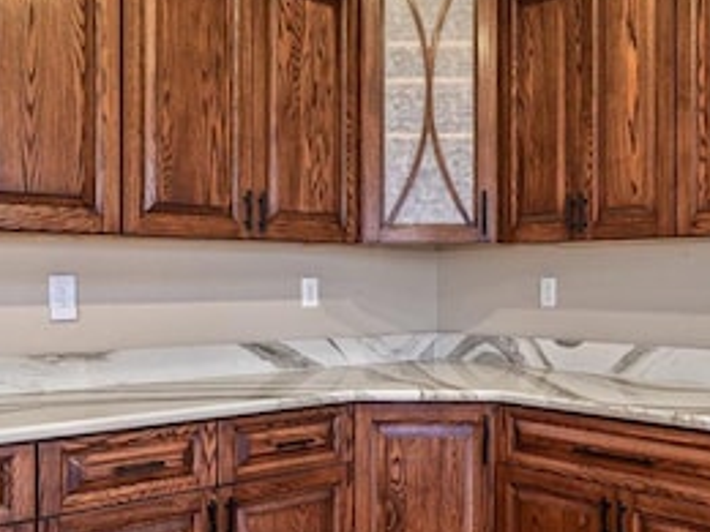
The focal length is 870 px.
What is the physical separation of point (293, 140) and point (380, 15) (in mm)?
545

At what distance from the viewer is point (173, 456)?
2.29 meters

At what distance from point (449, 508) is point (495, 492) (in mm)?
153

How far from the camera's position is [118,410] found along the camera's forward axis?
2261 millimetres

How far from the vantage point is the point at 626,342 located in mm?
2945

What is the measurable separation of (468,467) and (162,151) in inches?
51.7

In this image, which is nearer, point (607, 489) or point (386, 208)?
point (607, 489)

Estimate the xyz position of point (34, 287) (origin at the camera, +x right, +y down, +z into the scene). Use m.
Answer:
(-0.96, 0.07, 2.73)

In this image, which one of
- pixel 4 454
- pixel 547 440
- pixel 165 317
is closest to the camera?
pixel 4 454

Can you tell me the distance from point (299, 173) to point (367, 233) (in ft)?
1.02

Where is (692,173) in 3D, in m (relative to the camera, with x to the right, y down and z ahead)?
(0.97, -0.26, 2.42)

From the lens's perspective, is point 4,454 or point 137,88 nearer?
point 4,454

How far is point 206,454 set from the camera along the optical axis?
2353 mm

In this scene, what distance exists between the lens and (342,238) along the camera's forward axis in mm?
3016

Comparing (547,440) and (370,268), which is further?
(370,268)

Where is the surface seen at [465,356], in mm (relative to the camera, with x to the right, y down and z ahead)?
(458, 370, 3507)

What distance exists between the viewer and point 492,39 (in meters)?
2.98

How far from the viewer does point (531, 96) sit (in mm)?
2915

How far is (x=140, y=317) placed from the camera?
2.93 metres

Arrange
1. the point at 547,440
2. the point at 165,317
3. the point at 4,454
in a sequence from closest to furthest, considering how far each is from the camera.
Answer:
the point at 4,454 → the point at 547,440 → the point at 165,317

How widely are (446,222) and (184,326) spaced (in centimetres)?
96

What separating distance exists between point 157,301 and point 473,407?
1.12 metres

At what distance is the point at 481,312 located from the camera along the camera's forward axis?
11.5 ft
